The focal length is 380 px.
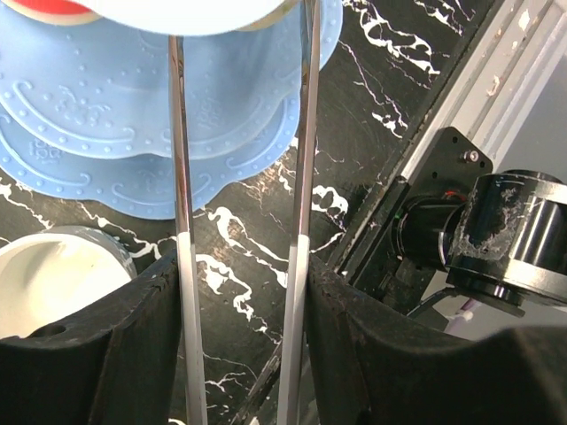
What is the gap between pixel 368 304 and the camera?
0.096 m

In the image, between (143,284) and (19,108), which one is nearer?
(143,284)

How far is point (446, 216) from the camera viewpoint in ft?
1.012

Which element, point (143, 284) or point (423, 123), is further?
point (423, 123)

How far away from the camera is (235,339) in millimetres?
314

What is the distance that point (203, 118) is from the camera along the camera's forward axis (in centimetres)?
18.9

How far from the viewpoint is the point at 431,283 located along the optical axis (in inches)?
15.00

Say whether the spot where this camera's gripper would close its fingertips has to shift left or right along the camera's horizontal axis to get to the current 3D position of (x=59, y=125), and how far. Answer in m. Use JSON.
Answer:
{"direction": "left", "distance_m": 0.084}

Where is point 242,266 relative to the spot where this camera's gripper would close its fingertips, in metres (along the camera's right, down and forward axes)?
(-0.018, 0.025, 0.165)

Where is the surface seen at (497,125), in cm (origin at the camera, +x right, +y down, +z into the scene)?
(21.3, -8.7, 40.2)

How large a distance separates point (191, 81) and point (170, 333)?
132 millimetres

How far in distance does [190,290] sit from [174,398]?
0.227 m

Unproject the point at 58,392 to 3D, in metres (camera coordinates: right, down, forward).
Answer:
(-0.031, 0.025, 0.050)

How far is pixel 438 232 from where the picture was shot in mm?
310

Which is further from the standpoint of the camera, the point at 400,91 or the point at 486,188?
the point at 400,91

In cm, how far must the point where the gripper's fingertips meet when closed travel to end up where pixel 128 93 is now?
10.4

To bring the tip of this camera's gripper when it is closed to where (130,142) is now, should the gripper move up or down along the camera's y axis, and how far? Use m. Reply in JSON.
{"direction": "up", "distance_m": 0.053}

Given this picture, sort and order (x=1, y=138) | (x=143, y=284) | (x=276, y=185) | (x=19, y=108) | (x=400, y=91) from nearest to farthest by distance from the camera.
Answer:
1. (x=143, y=284)
2. (x=19, y=108)
3. (x=1, y=138)
4. (x=276, y=185)
5. (x=400, y=91)

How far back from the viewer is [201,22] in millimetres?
94

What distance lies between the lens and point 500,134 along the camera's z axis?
1.325 feet

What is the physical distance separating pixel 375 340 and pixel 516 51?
0.444 metres

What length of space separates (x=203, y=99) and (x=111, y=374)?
0.154 m

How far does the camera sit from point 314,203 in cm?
33.4

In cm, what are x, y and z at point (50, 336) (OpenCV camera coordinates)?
(-4.2, 2.2, 6.5)

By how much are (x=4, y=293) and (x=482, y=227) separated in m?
0.295

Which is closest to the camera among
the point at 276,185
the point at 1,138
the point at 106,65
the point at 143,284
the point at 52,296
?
the point at 143,284
